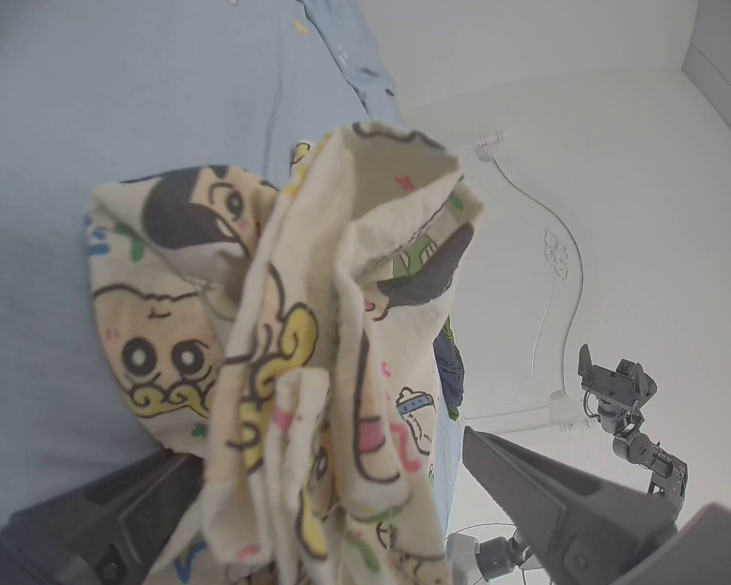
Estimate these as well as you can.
the depth at the point at column 491, row 411? In centimeters, please.

98.1 cm

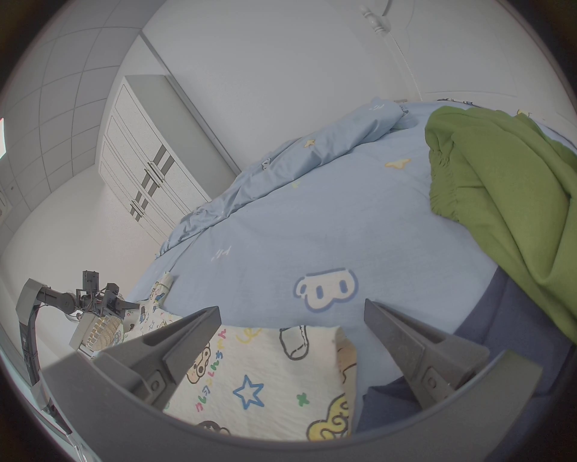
the depth at the point at column 179, row 268? In centimeters, please.

39.1 cm

